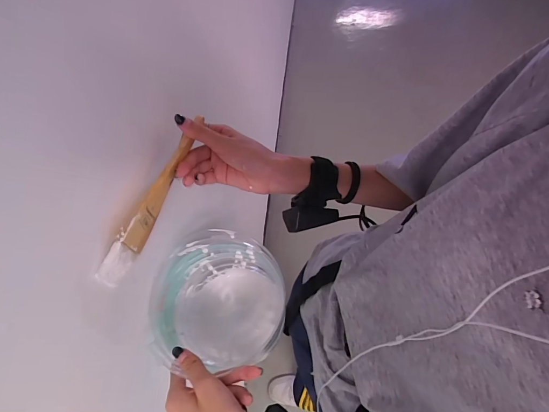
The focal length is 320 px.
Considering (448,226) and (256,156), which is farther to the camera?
(256,156)

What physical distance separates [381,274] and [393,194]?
0.377 ft

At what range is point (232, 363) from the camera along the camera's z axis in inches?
20.09

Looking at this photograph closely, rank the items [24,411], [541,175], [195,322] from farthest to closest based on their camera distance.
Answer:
1. [24,411]
2. [195,322]
3. [541,175]

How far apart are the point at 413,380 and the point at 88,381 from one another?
4.615 ft

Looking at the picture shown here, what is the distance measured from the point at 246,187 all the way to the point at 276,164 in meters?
0.05

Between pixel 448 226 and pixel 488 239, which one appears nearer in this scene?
pixel 488 239

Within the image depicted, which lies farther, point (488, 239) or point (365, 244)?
point (365, 244)

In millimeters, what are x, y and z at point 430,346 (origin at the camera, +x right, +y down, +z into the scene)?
(130, 116, 268)

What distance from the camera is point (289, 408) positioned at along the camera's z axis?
3.723 ft

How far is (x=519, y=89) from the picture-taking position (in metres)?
0.23

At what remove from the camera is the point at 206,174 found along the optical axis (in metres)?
0.38

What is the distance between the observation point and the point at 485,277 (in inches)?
9.07

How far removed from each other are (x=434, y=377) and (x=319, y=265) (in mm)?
274

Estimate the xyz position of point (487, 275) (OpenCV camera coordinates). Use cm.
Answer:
(15.2, 5.0, 23.0)

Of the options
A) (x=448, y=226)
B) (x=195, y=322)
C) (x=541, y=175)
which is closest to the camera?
(x=541, y=175)

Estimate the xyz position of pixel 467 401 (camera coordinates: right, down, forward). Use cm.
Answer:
(13.4, 13.5, 22.2)

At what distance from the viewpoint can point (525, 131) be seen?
22.6 centimetres

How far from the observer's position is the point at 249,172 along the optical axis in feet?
1.18

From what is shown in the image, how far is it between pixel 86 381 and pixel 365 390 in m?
1.34

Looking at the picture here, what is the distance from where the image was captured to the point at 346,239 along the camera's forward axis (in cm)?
50.5

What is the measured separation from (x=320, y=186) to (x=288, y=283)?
39.6cm

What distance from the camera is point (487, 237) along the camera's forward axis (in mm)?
232
